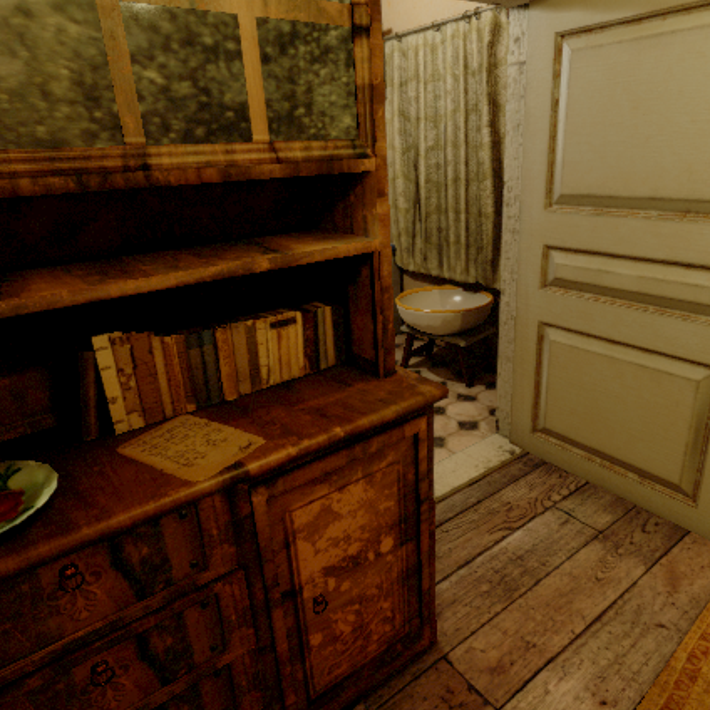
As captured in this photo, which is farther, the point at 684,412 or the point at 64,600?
the point at 684,412

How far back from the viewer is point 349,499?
140 cm

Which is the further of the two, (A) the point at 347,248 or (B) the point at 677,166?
(B) the point at 677,166

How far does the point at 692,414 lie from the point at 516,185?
1265 mm

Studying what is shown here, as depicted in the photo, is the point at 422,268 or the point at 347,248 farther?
the point at 422,268

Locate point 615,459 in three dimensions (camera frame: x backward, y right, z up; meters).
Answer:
(-2.37, 1.20, -0.48)

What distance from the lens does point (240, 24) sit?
1081 mm

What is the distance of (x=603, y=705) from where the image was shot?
1550 millimetres

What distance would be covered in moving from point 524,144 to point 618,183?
19.4 inches

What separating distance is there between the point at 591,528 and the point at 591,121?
5.56 feet

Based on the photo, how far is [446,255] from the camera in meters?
4.03

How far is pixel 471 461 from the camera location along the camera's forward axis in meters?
2.77

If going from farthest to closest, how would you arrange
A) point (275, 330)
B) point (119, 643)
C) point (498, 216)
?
1. point (498, 216)
2. point (275, 330)
3. point (119, 643)

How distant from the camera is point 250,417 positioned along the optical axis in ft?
4.50

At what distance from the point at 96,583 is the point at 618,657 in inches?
62.4

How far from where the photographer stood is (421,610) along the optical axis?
1695 mm

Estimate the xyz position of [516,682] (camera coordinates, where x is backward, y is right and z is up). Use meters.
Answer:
(-1.65, 0.51, -1.03)

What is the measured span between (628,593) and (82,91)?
7.29ft

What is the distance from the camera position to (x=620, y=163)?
2.02 meters

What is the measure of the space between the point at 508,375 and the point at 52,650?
230 centimetres

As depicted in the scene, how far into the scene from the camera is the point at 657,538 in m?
2.17

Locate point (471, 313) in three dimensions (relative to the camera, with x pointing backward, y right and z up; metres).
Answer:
(-3.52, 0.79, 0.27)

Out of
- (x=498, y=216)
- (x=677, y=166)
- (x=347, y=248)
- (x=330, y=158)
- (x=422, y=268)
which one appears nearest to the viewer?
(x=330, y=158)
